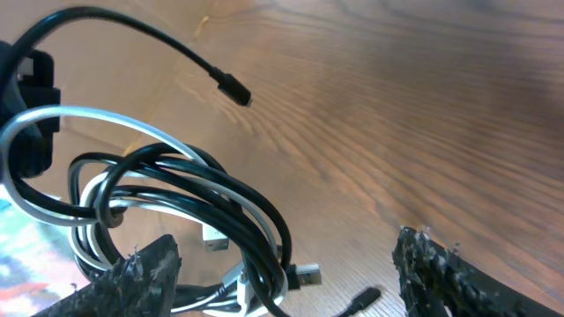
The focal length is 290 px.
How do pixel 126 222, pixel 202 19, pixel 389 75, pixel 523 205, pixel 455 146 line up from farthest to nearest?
pixel 202 19, pixel 126 222, pixel 389 75, pixel 455 146, pixel 523 205

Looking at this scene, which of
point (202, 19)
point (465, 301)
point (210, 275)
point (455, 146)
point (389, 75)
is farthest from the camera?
point (202, 19)

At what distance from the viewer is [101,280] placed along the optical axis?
0.068 metres

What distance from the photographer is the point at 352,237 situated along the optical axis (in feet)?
0.914

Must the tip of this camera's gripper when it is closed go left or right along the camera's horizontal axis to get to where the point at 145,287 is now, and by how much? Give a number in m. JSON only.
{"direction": "left", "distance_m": 0.035}

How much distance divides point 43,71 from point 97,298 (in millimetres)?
162

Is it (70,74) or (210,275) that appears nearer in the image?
(210,275)

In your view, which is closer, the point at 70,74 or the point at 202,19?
the point at 70,74

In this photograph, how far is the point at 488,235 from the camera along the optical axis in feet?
0.680

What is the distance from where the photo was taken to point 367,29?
0.367 metres

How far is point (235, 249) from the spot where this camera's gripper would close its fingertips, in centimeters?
30.9

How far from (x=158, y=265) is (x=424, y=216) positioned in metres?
0.225

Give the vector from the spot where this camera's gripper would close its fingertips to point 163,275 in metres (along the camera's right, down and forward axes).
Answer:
(-0.034, 0.000, -0.010)

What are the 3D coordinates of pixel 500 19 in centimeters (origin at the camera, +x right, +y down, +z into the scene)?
(20.2, -12.5, 25.8)

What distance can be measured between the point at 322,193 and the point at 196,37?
2.264ft

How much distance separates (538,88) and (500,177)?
7.6cm

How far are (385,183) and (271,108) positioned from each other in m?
0.229

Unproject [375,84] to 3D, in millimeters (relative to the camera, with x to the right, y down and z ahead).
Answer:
(111, -83, 327)

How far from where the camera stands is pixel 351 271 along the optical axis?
0.267 metres

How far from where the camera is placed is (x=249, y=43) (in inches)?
22.77

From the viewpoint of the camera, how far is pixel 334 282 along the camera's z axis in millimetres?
274

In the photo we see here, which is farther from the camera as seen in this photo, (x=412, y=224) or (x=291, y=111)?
(x=291, y=111)

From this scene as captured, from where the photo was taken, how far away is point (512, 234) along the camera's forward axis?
7.82 inches

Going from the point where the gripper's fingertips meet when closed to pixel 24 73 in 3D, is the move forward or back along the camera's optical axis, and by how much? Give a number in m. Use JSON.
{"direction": "forward", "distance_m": 0.061}

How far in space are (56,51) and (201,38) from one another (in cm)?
34.5

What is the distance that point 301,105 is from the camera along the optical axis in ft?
1.312

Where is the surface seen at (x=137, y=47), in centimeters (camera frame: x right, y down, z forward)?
(-38.0, -29.4, 76.4)
